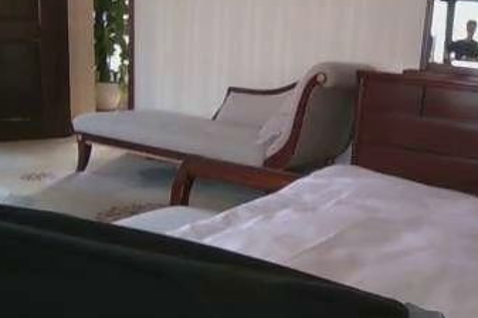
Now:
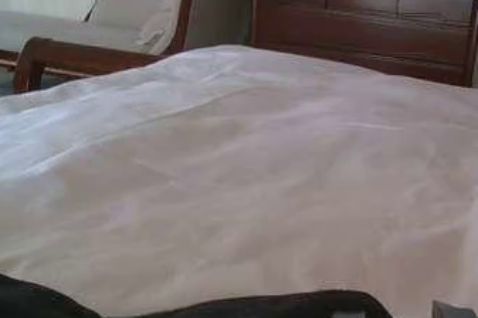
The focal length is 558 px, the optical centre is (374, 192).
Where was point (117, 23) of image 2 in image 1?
[239, 122]
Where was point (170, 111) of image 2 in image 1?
[309, 244]
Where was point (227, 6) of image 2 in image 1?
[335, 112]
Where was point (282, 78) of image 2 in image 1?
[387, 207]
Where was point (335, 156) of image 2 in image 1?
[428, 289]
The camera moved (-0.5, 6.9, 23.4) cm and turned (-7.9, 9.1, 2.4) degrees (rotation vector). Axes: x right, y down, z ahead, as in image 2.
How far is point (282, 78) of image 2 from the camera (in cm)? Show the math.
In image 1: (387, 207)
Lens distortion: small
Corrected for the turn = (387, 207) rotated by (7.9, -9.1, -2.4) degrees = (297, 131)
Disparity in y = 131 − 78 = 53 px
Pixels from centre = 131 − 192 = -61 px
Depth = (focal length × move down − pixels from centre × move ahead) / disparity = (558 × 6.9 − (-61) × 23.4) / 53 = (3850.2 − (-1427.4)) / 53 = 5277.6 / 53 = 99.6 cm
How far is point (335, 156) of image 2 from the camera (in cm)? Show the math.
In image 1: (428, 289)
Lens distortion: small
Corrected for the turn = (428, 289) rotated by (7.9, -9.1, -2.4) degrees = (341, 210)
Disparity in y = 210 − 156 = 54 px
Pixels from centre = 210 − 192 = 18 px
Depth = (focal length × move down − pixels from centre × move ahead) / disparity = (558 × 6.9 − 18 × 23.4) / 54 = (3850.2 − 421.2) / 54 = 3429 / 54 = 63.5 cm
